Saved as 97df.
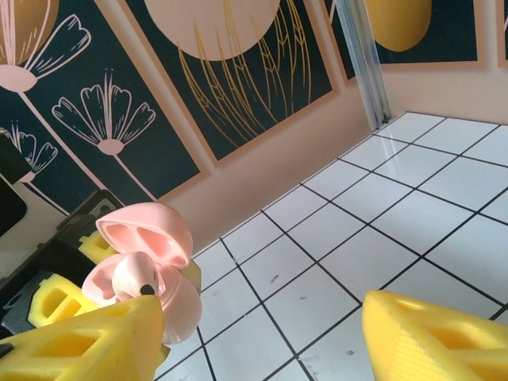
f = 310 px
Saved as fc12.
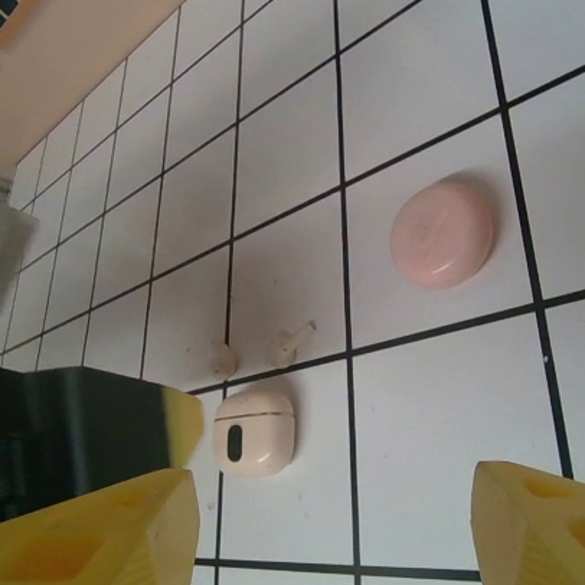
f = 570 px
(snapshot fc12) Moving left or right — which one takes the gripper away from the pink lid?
left
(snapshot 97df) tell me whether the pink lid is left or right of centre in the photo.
left
